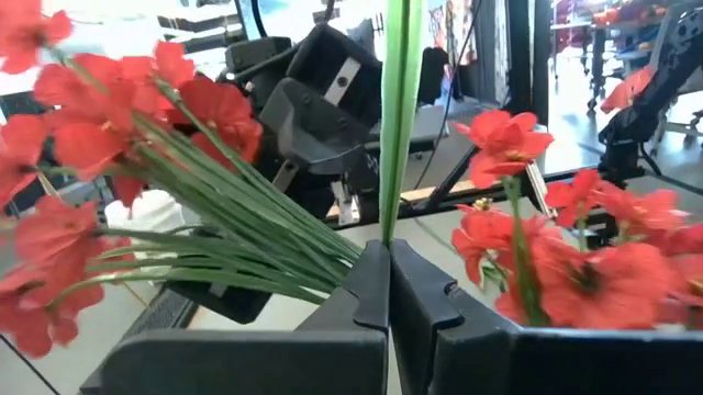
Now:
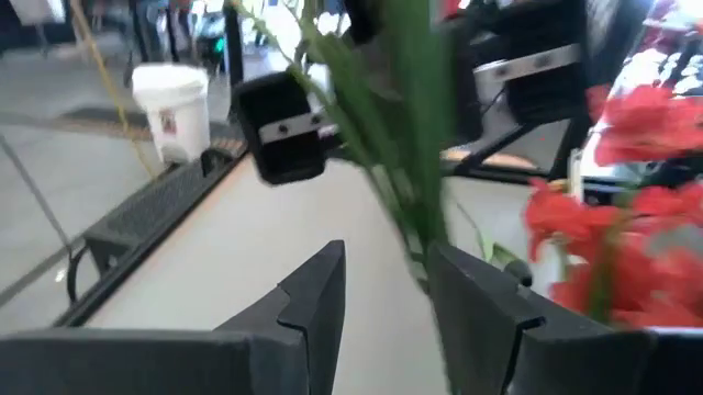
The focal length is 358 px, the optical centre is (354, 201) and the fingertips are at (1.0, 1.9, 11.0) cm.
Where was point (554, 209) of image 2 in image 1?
[478, 228]
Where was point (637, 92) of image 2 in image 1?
[487, 117]
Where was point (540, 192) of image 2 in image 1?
[467, 215]
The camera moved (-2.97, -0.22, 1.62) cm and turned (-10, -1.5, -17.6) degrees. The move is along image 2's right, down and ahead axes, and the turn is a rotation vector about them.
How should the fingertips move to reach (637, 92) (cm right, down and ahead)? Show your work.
Same point in image 1: (487, 117)
Lens distortion: small
Without the rotation = (487, 117) rotated by (10, 1.5, 17.6) degrees = (535, 97)
Parallax in x = 535 - 637 = -102 px
Pixels from centre = 535 - 354 = 181 px
Depth = (focal length × move right - pixels from centre × move ahead) / parallax = (358 × (-2.97) - 181 × 1.62) / (-102) = (-1063.26 - 293.22) / (-102) = -1356.48 / (-102) = 13.3 cm
Right of the camera ≈ 10.7 cm
Down from the camera ≈ -4.1 cm
From the fingertips = (right, down, depth) - fingertips = (10.7, -4.1, 13.3) - (1.0, 1.9, 11.0) = (9.7, -6.0, 2.3) cm
Is that point where the fingertips would close? no
